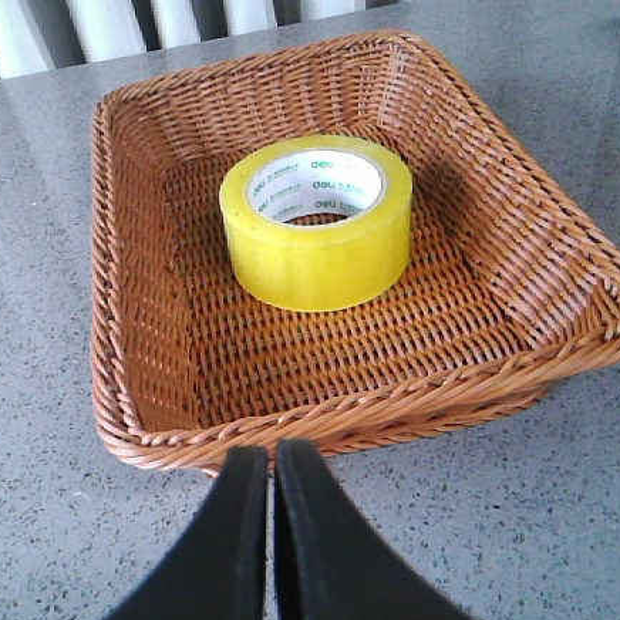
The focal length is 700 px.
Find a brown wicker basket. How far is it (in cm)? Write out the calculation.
Pixel: (515, 299)
Opposite edges: (94, 296), (568, 199)
Size in the image = √((568 - 94)² + (296 - 199)²) = 484 px
Actual size ≈ 23.9 cm
Depth = focal length · actual size / size in the image = 700 · 23.9 / 484 = 34.6 cm
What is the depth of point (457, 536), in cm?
30.0
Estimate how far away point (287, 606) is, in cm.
8.6
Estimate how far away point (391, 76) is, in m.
0.514
